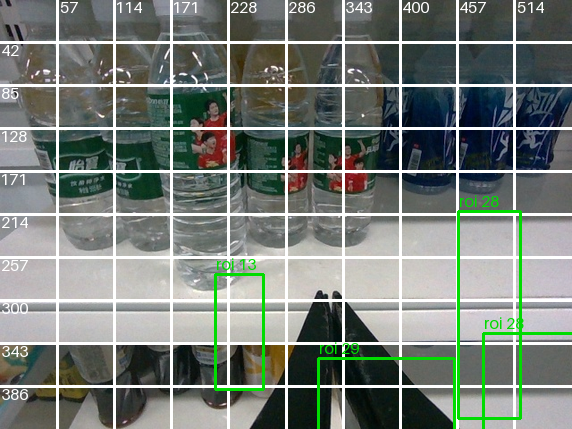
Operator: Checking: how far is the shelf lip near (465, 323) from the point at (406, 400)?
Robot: 27.8 centimetres.
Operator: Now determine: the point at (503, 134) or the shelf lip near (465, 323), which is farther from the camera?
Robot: The point at (503, 134).
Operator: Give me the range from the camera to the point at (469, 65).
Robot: 42.2 centimetres.
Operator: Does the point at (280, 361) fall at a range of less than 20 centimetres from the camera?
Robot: No.
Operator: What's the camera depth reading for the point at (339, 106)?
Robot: 31.0 centimetres.
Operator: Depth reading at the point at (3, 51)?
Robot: 51.3 centimetres.
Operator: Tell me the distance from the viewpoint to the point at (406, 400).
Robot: 6.3 centimetres.
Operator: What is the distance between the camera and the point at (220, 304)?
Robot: 30.4 centimetres.
